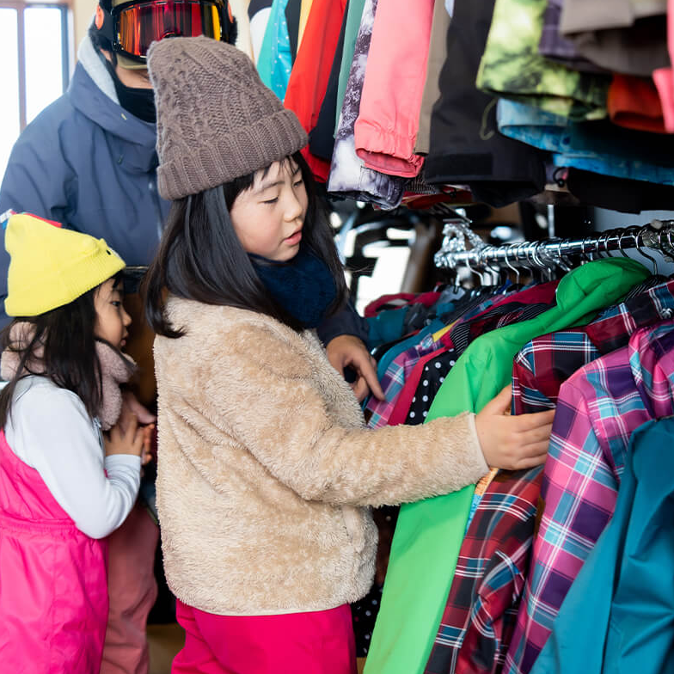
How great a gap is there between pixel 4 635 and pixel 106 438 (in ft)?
1.30

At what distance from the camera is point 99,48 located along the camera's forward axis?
1830 millimetres

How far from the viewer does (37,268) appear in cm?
155

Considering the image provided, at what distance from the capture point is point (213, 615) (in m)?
1.32

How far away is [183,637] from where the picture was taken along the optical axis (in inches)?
101

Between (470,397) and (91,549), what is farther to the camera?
(91,549)

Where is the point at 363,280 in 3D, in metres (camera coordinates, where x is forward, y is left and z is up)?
(2.59, -0.08, 0.17)

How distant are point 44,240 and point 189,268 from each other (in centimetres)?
41

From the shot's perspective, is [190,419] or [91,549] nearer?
[190,419]

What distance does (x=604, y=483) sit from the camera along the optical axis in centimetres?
89

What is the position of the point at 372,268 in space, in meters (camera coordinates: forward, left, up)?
(2.56, -0.11, 0.21)

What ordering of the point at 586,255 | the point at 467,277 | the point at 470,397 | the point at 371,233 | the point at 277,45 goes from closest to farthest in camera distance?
the point at 470,397, the point at 586,255, the point at 277,45, the point at 467,277, the point at 371,233

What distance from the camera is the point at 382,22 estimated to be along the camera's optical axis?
113 centimetres

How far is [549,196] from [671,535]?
0.67 m

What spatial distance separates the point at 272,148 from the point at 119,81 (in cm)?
73

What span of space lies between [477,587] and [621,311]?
1.25 feet

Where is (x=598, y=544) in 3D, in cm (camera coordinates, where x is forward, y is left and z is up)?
(83, -25, -20)

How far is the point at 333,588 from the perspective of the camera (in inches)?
50.5

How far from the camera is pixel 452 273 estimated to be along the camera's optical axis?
221 centimetres

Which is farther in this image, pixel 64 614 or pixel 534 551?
pixel 64 614

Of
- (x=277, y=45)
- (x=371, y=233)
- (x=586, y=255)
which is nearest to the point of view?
(x=586, y=255)

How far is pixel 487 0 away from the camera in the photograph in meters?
0.85

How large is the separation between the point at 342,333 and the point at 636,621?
35.6 inches
